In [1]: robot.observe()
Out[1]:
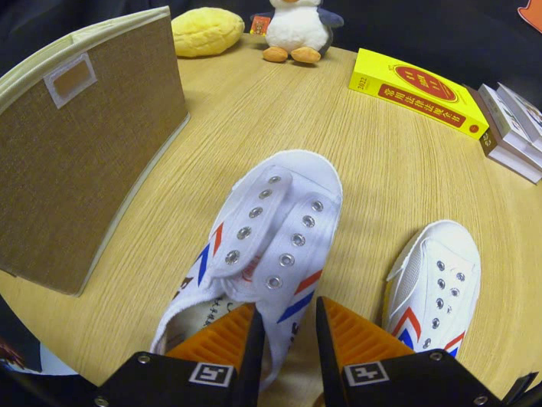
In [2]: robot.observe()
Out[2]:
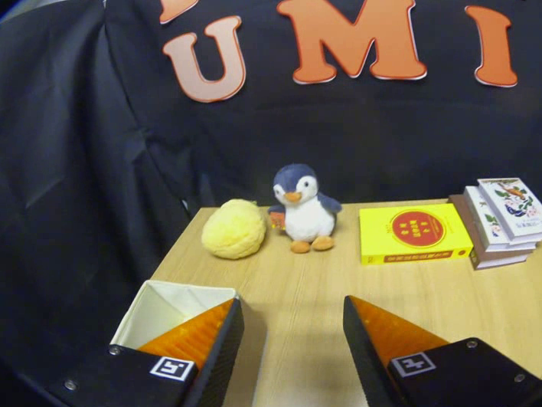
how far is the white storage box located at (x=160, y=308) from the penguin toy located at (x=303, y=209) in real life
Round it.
39 centimeters

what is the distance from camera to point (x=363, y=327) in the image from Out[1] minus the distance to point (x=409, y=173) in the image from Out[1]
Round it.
-15 centimeters

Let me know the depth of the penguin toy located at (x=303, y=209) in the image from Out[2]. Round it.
56 centimeters

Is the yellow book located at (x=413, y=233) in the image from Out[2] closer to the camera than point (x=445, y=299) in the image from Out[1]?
No

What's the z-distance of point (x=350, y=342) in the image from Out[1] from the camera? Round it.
9 centimeters

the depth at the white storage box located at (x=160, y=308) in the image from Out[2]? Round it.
40 centimeters

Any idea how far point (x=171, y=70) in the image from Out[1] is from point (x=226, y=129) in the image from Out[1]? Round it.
11 centimeters

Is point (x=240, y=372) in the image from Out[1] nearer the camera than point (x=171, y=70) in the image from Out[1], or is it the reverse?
Point (x=240, y=372) in the image from Out[1]

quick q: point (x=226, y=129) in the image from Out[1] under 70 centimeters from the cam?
Yes

